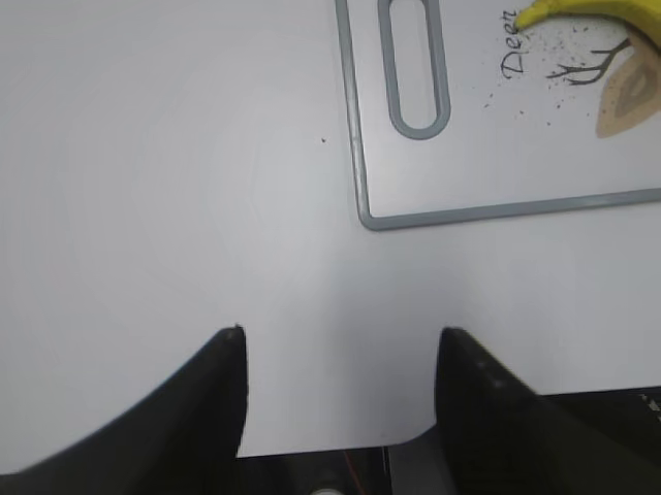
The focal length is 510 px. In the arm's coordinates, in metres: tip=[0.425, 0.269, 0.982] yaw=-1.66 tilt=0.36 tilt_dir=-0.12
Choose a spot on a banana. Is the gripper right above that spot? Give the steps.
Banana: pixel (638, 15)
Spot straight below the gripper: (333, 279)
Gap right in the picture ~ 0.188 m
Gap up in the picture ~ 0.169 m
Picture right, in the arm's axes = (cos(yaw), sin(yaw)) = (cos(-1.66), sin(-1.66)) = (-0.089, -0.996)
Picture up, in the arm's axes = (-sin(yaw), cos(yaw)) = (0.996, -0.089)
Move = gap right * picture right + gap up * picture up = 0.188 * (-0.089, -0.996) + 0.169 * (0.996, -0.089) = (0.152, -0.202) m
Goal = tip + move = (0.425, 0.269) + (0.152, -0.202) = (0.577, 0.067) m
Distance to move = sqrt(0.152**2 + (-0.202)**2) = 0.253 m
Lined up (within 0.02 m)? 0.253 >= 0.02, so no
